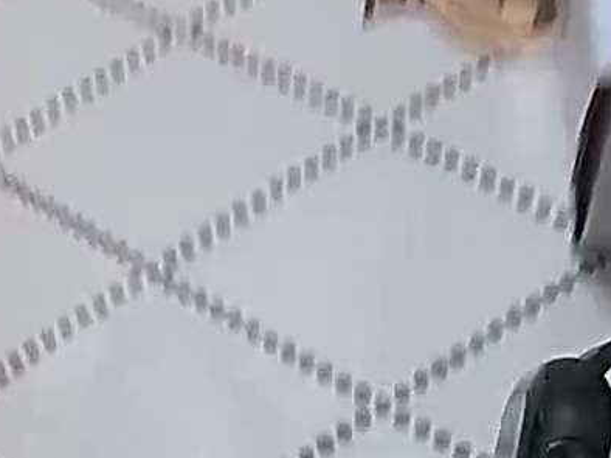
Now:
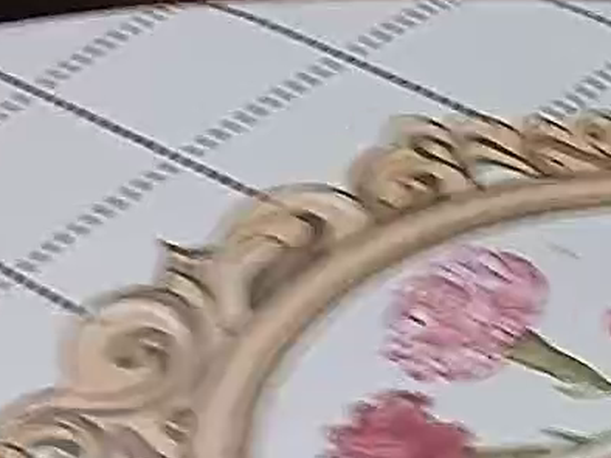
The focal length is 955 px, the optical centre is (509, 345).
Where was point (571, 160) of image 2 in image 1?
out of view
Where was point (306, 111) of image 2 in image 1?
out of view
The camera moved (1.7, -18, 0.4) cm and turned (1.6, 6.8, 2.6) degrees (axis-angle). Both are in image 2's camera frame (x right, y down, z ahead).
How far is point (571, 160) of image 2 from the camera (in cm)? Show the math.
Same point in image 1: out of view, so can't triangulate
Depth by eye ≈ 29.8 cm
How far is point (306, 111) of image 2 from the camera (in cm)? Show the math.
Same point in image 1: out of view, so can't triangulate
Depth by eye ≈ 29.3 cm
